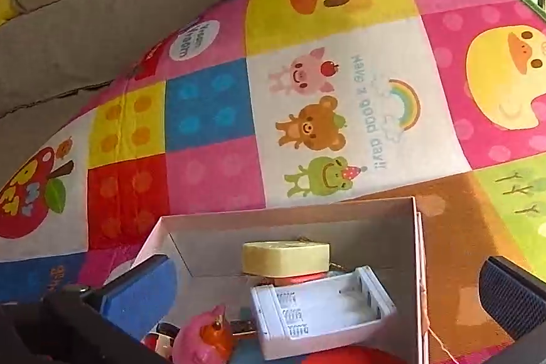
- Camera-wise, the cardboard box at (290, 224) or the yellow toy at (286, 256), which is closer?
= yellow toy
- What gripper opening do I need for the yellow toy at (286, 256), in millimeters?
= 27
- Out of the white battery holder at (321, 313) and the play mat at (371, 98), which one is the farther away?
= play mat
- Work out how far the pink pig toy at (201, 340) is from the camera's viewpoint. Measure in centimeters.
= 24.6
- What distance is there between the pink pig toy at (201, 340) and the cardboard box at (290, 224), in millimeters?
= 112
